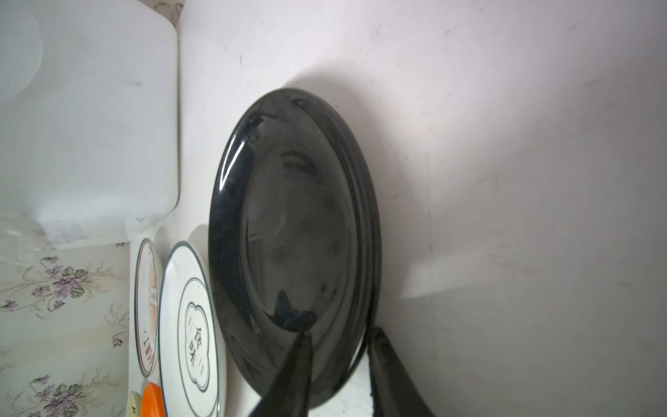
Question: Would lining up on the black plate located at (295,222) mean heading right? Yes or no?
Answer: No.

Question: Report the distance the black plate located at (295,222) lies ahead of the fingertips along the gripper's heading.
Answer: 4.0 cm.

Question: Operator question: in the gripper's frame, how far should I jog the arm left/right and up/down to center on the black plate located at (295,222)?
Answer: 2.0 cm left; 2.8 cm up.

